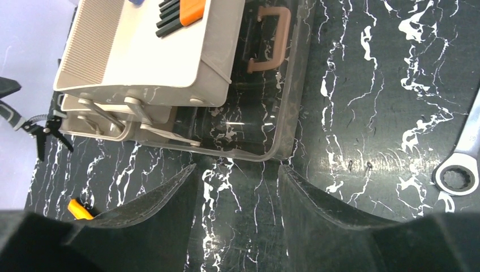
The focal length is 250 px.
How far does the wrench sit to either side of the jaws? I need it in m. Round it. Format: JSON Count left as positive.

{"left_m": -0.24}

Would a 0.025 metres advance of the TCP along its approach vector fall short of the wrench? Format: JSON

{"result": true}

